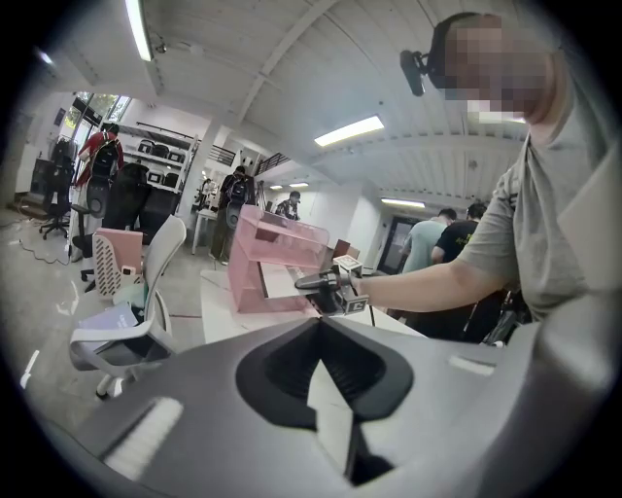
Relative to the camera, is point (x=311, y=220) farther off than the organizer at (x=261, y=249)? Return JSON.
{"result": true}
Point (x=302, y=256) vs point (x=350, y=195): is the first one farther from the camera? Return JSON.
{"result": false}
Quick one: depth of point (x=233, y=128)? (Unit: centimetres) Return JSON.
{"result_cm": 236}
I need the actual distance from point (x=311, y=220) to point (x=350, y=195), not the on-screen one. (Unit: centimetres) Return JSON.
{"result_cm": 157}
